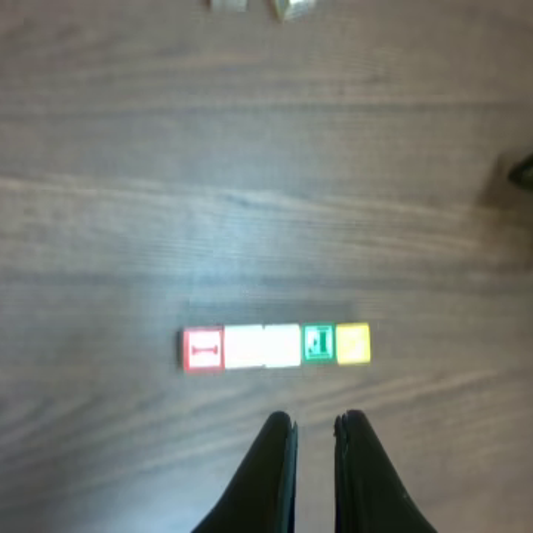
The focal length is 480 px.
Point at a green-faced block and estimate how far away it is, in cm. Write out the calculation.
Location: (319, 354)
Opposite edges: (319, 324), (319, 363)
Size in pixels = 363 − 324 = 39 px
True size ≈ 3.1 cm
Distance from the camera = focal length × true size / size in pixels = 480 × 3.1 / 39 = 38.2 cm
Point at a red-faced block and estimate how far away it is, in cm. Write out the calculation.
Location: (205, 357)
Opposite edges: (204, 327), (204, 372)
Size in pixels = 372 − 327 = 45 px
True size ≈ 3.2 cm
Distance from the camera = focal length × true size / size in pixels = 480 × 3.2 / 45 = 34.1 cm
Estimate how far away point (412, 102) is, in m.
0.468
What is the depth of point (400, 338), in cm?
44.4
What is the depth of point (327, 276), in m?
0.424
